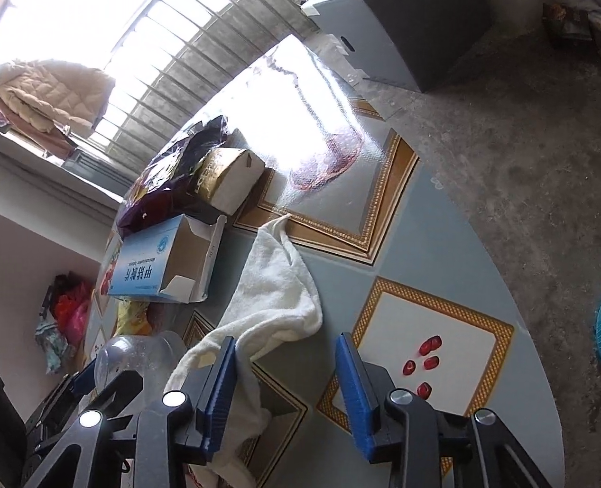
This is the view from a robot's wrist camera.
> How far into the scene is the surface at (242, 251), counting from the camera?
20.0 cm.
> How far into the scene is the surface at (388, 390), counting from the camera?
8.0 cm.
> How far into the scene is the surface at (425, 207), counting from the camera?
12.7 cm.
